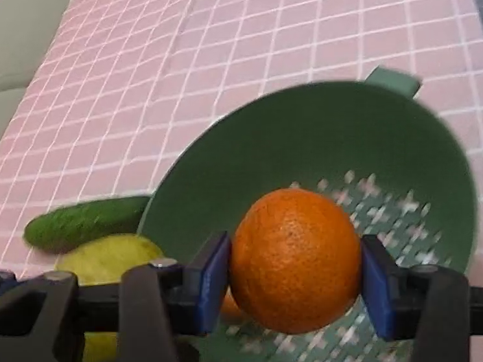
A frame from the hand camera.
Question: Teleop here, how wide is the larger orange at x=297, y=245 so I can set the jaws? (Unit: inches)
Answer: 1.4in

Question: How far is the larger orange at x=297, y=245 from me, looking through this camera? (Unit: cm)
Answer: 12.0cm

